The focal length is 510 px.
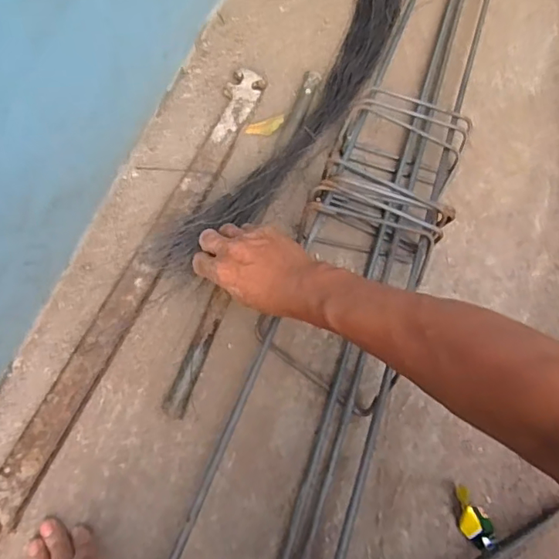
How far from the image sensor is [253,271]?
463 mm

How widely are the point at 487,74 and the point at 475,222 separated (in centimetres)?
27.0

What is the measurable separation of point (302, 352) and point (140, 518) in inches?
8.90

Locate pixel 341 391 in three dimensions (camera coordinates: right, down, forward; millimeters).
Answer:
(65, 117, 547)

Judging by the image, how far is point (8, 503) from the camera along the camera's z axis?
1.512ft

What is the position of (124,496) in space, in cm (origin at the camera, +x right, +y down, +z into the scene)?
(-14.7, 20.4, 49.5)

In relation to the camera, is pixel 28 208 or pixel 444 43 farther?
pixel 444 43

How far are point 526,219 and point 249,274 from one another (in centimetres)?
41.6

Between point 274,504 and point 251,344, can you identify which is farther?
point 251,344

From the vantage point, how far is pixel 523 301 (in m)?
0.625

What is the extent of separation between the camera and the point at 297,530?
494 mm

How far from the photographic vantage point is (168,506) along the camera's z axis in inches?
19.55

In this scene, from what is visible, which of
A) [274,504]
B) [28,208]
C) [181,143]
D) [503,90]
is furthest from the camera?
[503,90]

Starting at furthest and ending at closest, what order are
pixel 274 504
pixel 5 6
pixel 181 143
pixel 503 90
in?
pixel 503 90
pixel 181 143
pixel 274 504
pixel 5 6

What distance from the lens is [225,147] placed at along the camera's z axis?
647 millimetres

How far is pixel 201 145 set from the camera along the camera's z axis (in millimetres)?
650

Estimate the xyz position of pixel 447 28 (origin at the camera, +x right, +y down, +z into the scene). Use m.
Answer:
(0.265, -0.397, 0.797)

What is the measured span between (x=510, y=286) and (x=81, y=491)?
525 millimetres

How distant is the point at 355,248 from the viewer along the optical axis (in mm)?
630

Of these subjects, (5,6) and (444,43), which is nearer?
(5,6)

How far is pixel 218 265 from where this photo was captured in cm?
46.9

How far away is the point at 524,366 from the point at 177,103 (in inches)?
21.64

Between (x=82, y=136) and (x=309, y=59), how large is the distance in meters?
0.400
